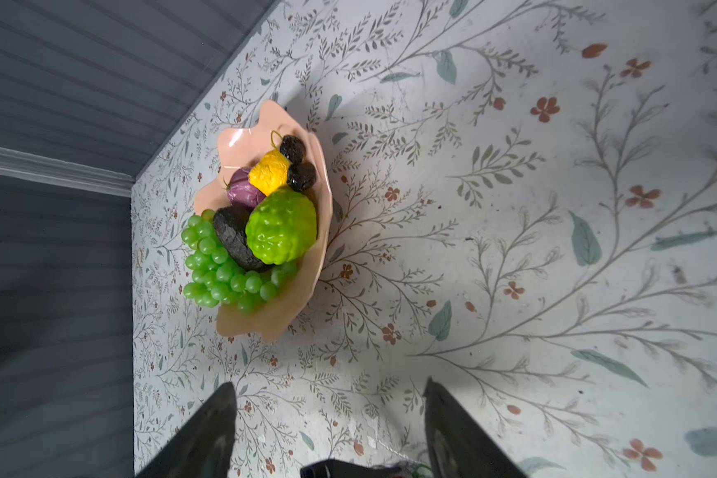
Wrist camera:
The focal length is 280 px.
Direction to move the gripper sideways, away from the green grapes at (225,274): right.
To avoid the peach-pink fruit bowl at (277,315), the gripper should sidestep right.
